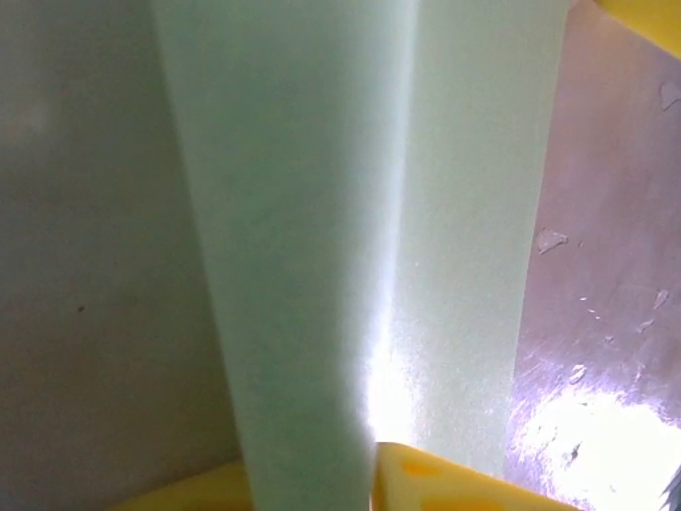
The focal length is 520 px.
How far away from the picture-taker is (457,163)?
9.2 cm

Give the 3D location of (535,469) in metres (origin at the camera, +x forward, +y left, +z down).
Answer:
(0.156, -0.059, 0.065)

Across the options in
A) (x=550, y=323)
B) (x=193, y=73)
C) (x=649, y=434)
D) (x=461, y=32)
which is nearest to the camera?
(x=193, y=73)

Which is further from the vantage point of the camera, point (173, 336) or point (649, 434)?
point (649, 434)

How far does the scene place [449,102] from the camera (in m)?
0.086

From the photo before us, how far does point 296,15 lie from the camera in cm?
6.7

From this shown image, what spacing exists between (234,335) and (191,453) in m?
0.020

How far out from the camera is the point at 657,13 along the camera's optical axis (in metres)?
0.071

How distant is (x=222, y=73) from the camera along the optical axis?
0.209ft

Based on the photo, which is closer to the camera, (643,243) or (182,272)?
(182,272)

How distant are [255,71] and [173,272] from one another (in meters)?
0.027

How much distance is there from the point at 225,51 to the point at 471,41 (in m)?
0.042

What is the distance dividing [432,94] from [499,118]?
1.8 centimetres

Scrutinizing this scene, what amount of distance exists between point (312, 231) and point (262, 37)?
26 mm

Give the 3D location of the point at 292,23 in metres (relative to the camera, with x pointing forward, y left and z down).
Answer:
(0.067, 0.006, -0.029)

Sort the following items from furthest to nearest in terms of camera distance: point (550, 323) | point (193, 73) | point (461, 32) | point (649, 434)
1. point (649, 434)
2. point (550, 323)
3. point (461, 32)
4. point (193, 73)

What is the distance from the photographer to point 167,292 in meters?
0.067

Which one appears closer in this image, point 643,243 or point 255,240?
point 255,240

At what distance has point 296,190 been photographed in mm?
73

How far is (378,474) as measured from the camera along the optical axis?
78 millimetres

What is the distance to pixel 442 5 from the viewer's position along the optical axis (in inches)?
3.12

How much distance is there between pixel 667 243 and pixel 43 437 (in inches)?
6.74

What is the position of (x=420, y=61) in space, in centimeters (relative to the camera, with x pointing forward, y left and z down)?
(8.0, -1.2, -2.9)
